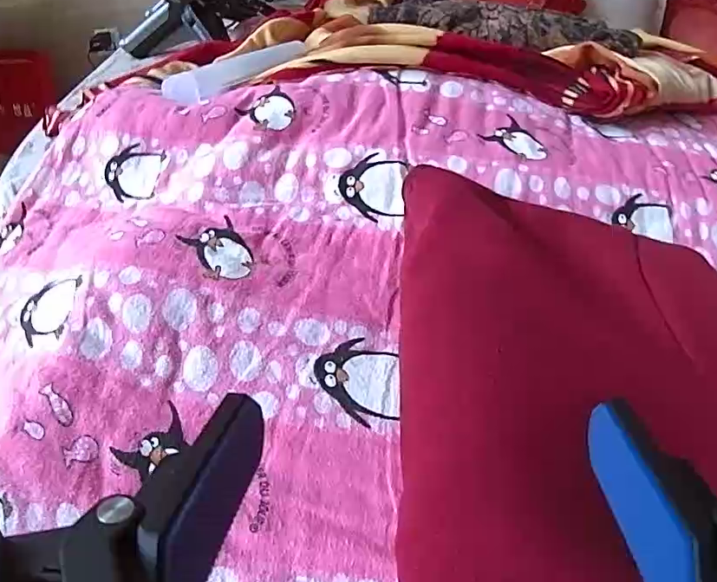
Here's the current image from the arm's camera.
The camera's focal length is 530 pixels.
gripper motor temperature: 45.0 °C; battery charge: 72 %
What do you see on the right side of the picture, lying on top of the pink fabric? A dark red piece of cloth
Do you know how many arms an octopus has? Eight
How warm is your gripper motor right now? 45.0 °C
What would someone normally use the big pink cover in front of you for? Keeping warm in bed
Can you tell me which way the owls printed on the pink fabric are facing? The birds printed on the pink fabric are penguins, not owls.
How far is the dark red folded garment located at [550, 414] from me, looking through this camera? 0.192 m
